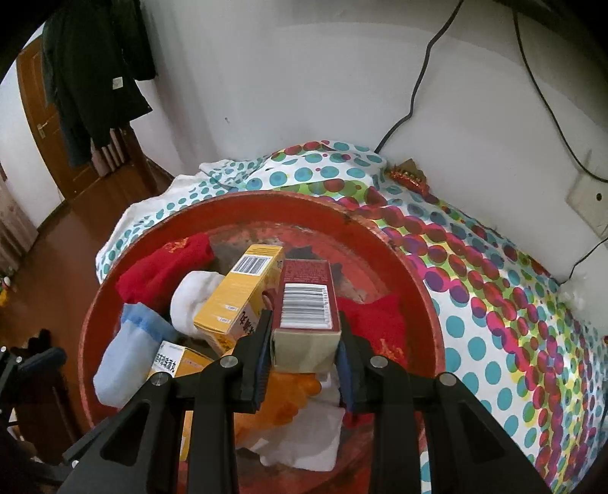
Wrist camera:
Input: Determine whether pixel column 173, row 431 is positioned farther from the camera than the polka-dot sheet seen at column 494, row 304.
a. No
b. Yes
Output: a
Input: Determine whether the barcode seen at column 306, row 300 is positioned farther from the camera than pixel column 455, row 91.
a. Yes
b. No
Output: b
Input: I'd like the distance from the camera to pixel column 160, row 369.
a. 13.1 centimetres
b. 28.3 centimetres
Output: a
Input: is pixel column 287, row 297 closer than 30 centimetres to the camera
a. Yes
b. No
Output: a
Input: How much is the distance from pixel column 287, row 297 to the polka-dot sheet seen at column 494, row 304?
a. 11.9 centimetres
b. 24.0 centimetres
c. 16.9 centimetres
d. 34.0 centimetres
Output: b
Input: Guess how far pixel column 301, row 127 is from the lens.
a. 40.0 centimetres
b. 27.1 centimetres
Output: a
